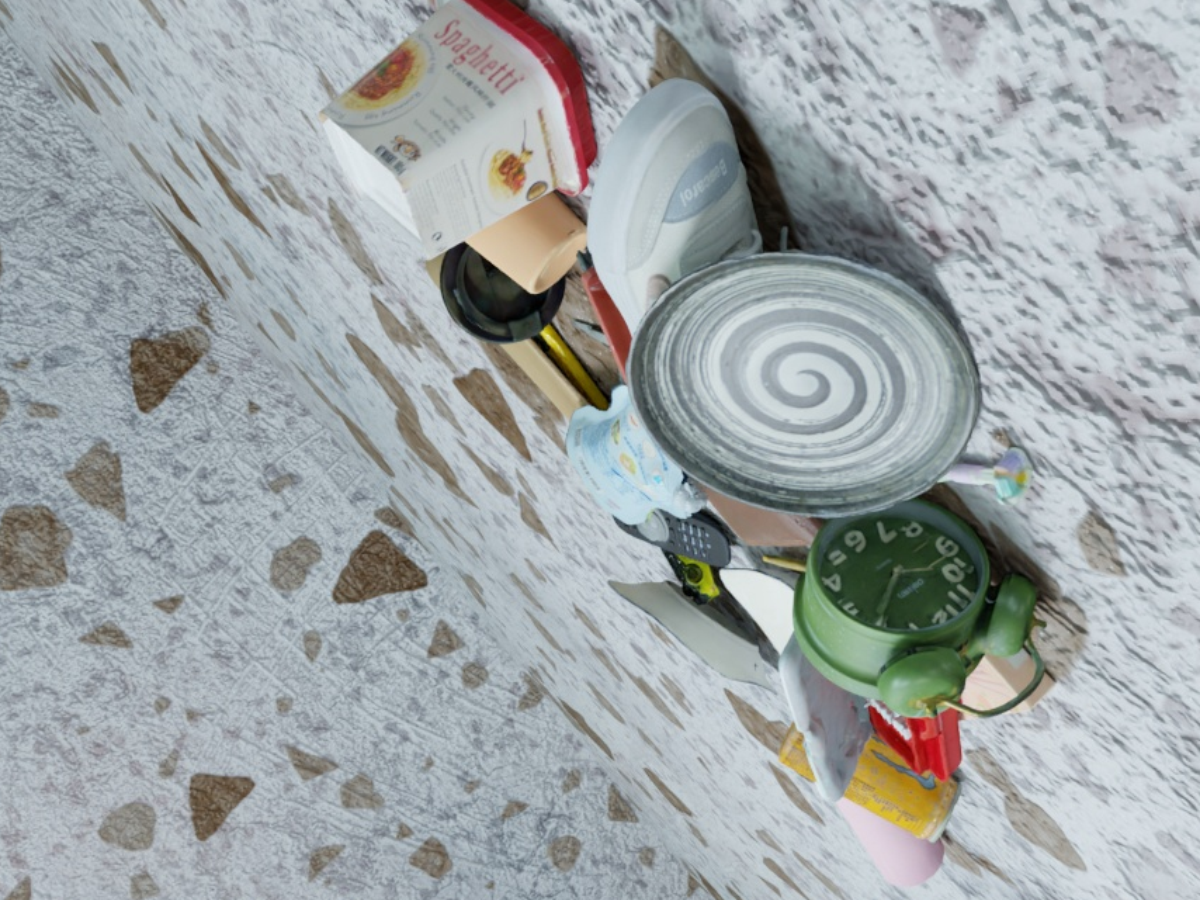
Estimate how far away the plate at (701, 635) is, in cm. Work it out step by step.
Edges: (642, 582), (776, 689)
Real size across the line of sight ≈ 16.2 cm
Size in the image = sqrt((776 - 642)^2 + (689 - 582)^2) = 171 px
Focal length ≈ 1290 px
Distance = focal length * real size / size in the image = 1290 * 16.2 / 171 = 122.2 cm
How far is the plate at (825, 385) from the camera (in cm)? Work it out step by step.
Edges: (627, 383), (981, 383)
Real size across the line of sight ≈ 18.0 cm
Size in the image = 981 - 627 = 354 px
Distance = focal length * real size / size in the image = 1290 * 18.0 / 354 = 65.6 cm
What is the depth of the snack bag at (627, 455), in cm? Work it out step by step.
Edges: (615, 387), (698, 511)
Real size across the line of sight ≈ 11.5 cm
Size in the image = sqrt((698 - 615)^2 + (511 - 387)^2) = 149 px
Distance = focal length * real size / size in the image = 1290 * 11.5 / 149 = 99.6 cm
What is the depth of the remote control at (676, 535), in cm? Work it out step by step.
Edges: (615, 522), (733, 558)
Real size across the line of sight ≈ 10.8 cm
Size in the image = sqrt((733 - 615)^2 + (558 - 522)^2) = 123 px
Distance = focal length * real size / size in the image = 1290 * 10.8 / 123 = 113.3 cm
